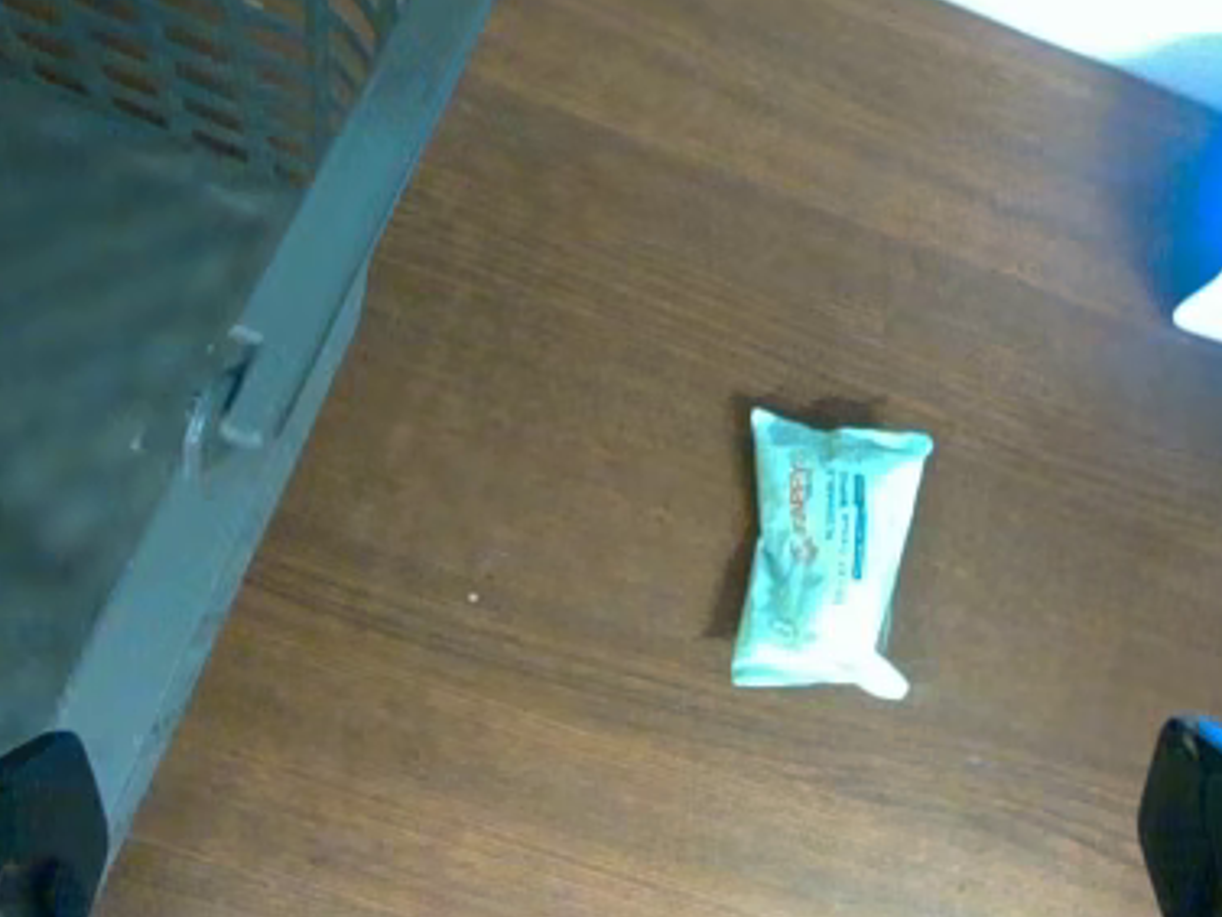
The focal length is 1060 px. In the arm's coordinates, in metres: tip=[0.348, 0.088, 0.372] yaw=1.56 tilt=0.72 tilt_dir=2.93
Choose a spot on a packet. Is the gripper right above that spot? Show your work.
Packet: pixel (840, 476)
Where the gripper would land: (470, 700)
Gap right in the image ≈ 0.164 m
Gap up in the image ≈ 0.104 m
Image right, in the arm's axes = (cos(yaw), sin(yaw)) = (cos(1.56), sin(1.56)) = (0.011, 1.000)
Image up, in the arm's axes = (-sin(yaw), cos(yaw)) = (-1.000, 0.011)
Move = gap right × image right + gap up × image up = 0.164 × (0.011, 1.000) + 0.104 × (-1.000, 0.011) = (-0.102, 0.165) m
Target = tip + move = (0.348, 0.088) + (-0.102, 0.165) = (0.246, 0.253) m
Distance to move = √((-0.102)² + 0.165²) = 0.194 m
Lined up (within 0.02 m)? 0.194 ≥ 0.02, so no
